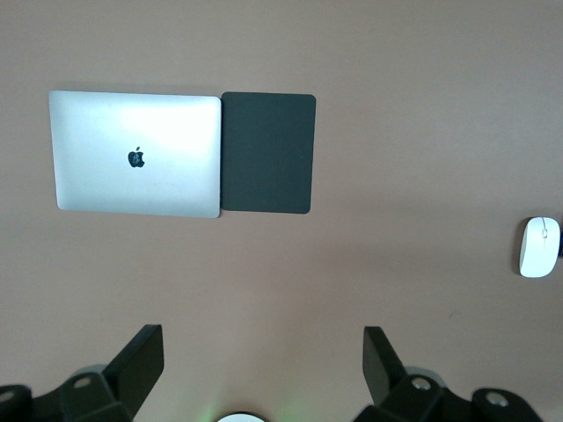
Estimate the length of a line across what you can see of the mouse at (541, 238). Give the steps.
Physical size ≈ 11.0 cm
Edge pixels: (536, 277), (545, 217)
Size in pixels = √((545 − 536)² + (277 − 217)²) = 61 px
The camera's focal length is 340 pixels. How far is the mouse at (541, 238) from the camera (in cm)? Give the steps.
Depth = focal length × physical size ÷ size in pixels = 340 × 11.0 ÷ 61 = 61.3 cm
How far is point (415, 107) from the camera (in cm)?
58.2
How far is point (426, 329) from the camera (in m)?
0.655
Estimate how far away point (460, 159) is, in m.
0.596
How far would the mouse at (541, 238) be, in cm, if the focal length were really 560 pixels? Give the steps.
Depth = focal length × physical size ÷ size in pixels = 560 × 11.0 ÷ 61 = 101.0 cm
